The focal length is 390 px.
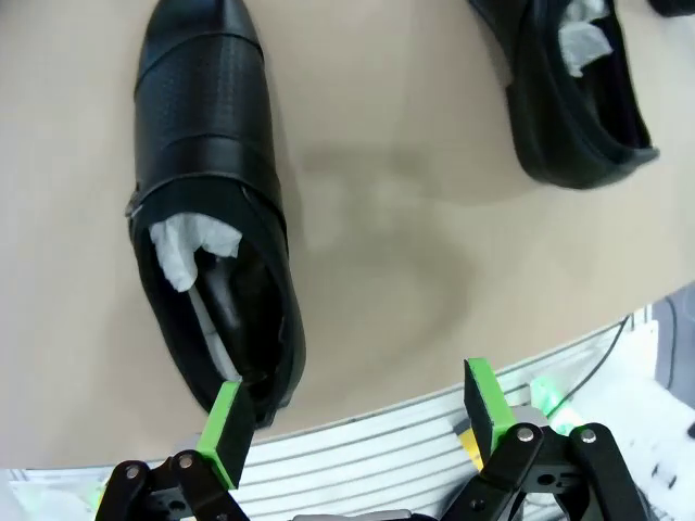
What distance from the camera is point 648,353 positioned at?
45.8 centimetres

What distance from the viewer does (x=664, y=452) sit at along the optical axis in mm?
279

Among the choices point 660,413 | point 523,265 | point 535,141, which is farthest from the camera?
point 660,413

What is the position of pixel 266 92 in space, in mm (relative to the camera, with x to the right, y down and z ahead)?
(-46, -98, 203)

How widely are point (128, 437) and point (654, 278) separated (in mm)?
489

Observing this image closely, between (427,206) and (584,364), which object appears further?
(584,364)

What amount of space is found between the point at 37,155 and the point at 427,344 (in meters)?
0.324

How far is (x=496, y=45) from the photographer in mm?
242

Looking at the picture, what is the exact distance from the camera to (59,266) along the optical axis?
235mm

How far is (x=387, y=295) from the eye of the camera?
10.54 inches

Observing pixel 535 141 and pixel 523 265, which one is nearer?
pixel 535 141

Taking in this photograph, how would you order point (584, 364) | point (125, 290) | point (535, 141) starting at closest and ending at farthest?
point (535, 141), point (125, 290), point (584, 364)

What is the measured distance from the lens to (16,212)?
0.730 feet

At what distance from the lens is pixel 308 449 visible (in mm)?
440

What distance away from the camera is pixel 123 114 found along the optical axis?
0.223 meters

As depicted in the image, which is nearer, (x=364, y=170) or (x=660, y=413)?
(x=364, y=170)

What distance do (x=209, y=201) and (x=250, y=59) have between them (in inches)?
3.79

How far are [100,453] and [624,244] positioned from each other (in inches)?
19.31

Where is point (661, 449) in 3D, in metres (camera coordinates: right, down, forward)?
(0.324, 0.190, 0.283)

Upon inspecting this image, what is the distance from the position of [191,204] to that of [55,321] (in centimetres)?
19.7

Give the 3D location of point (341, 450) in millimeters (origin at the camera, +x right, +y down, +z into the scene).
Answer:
(-10, 224, 446)

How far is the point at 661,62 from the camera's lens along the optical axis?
25.8cm

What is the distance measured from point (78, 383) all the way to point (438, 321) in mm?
285
